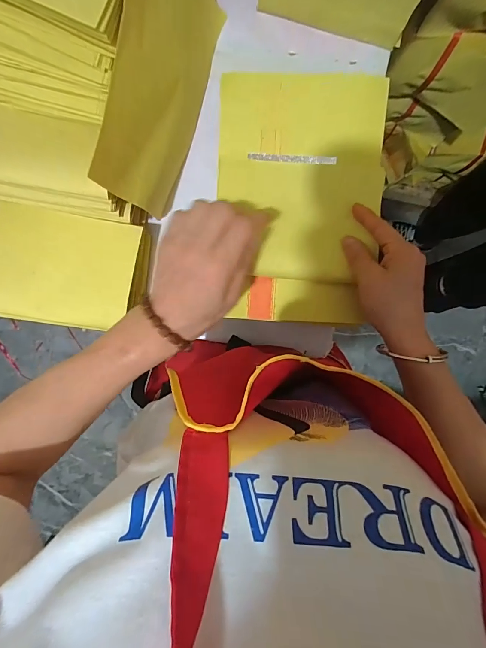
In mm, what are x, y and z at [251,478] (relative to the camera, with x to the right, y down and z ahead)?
(4, 78, 171)

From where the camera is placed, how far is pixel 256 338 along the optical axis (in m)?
0.42

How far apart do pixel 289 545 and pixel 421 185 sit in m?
1.29

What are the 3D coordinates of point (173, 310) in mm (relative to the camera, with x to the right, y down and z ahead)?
(-53, -10, 262)

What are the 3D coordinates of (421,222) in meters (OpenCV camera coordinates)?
(0.698, -0.399, 1.339)

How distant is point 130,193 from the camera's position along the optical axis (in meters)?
0.31

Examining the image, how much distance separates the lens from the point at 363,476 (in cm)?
17.5

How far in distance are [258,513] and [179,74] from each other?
36.1cm

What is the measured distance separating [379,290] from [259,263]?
0.11 metres

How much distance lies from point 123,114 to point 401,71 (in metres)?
0.56

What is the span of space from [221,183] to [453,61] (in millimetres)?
525

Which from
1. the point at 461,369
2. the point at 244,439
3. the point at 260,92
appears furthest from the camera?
the point at 461,369

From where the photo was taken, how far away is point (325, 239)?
33.9cm

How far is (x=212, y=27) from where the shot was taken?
361 mm

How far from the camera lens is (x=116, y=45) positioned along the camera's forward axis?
23.7 centimetres

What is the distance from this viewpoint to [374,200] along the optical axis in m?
0.34

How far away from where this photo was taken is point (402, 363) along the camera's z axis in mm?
317

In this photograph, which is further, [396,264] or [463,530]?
[396,264]

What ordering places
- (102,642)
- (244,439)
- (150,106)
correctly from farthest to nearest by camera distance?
(150,106)
(244,439)
(102,642)

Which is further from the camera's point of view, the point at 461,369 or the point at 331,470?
the point at 461,369

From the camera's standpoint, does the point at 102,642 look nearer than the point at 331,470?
Yes

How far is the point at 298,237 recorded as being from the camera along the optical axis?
1.108ft

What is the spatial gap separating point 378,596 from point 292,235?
11.01 inches
